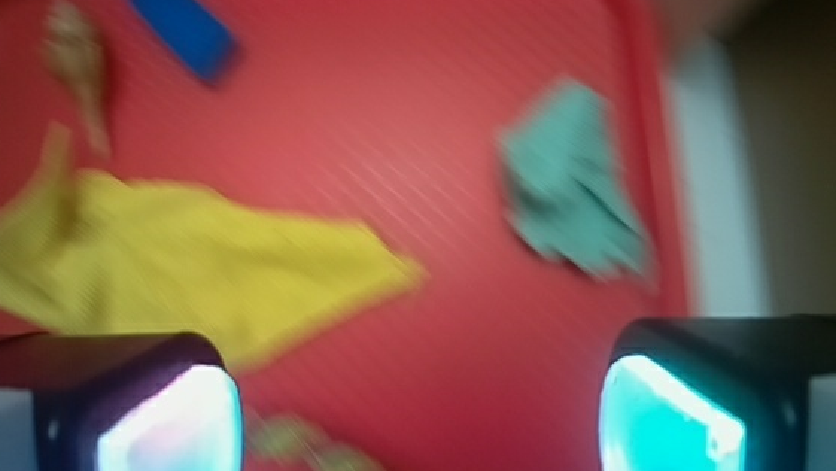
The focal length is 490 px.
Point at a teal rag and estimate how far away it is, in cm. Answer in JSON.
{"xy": [571, 210], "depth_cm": 23.7}
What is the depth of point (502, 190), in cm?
24.7
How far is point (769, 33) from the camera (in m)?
0.227
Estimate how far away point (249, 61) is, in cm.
26.4
